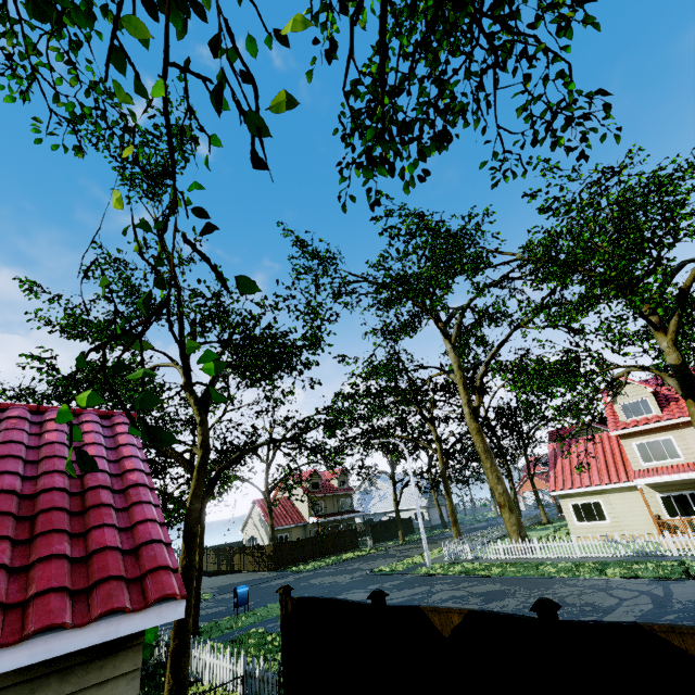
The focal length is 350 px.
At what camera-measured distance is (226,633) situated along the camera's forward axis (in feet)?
50.0

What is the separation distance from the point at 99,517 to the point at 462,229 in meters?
13.6

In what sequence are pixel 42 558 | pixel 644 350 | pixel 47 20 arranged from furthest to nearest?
pixel 644 350 > pixel 42 558 > pixel 47 20

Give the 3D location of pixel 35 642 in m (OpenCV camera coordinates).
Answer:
(-3.11, 2.93, 3.46)

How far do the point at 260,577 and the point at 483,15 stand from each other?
3644 cm

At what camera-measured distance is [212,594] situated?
2500cm

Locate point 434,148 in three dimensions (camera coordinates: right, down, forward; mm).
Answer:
(687, -1567, 2732)

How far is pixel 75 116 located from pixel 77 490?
7.66m

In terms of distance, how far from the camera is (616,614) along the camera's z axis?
11.5m

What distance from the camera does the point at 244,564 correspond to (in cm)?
3584

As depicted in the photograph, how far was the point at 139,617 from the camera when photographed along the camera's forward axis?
407 cm

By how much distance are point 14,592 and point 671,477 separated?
26172 millimetres

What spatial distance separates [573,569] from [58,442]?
21.9 meters

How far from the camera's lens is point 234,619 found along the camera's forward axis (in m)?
16.9

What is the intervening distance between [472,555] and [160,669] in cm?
1939

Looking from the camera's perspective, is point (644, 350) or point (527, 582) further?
point (527, 582)

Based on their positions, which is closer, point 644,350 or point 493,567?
point 644,350

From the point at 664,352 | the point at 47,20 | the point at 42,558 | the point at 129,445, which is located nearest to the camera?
the point at 47,20

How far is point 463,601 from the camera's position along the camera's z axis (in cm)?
1525

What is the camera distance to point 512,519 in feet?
77.7

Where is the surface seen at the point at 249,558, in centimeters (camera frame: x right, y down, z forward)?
(-1005, 2160, 3553)

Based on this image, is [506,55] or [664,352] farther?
[664,352]

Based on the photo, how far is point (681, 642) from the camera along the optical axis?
150 inches
